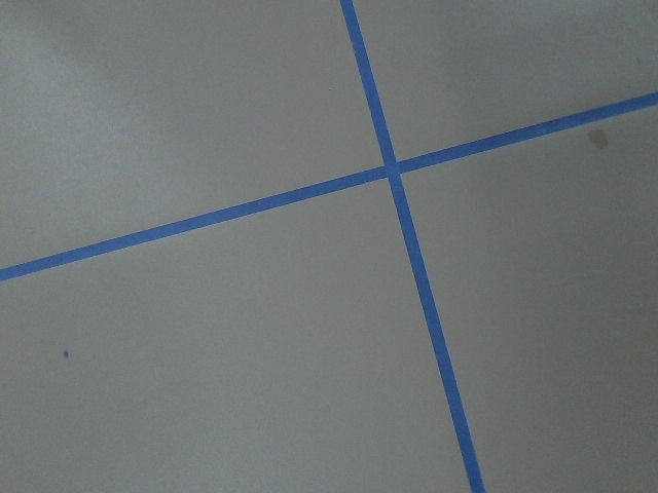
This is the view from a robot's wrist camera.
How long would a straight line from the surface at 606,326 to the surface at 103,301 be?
approx 40.5 cm
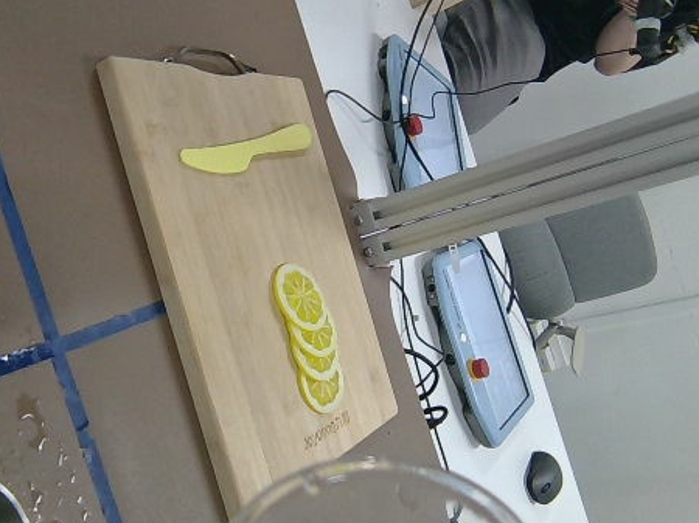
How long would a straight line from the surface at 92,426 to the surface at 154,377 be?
approx 5.8 cm
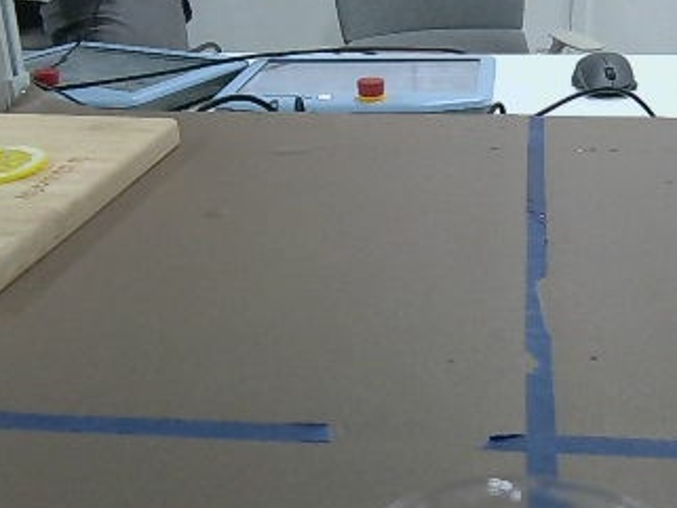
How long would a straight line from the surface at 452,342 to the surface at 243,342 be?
approx 8.4 cm
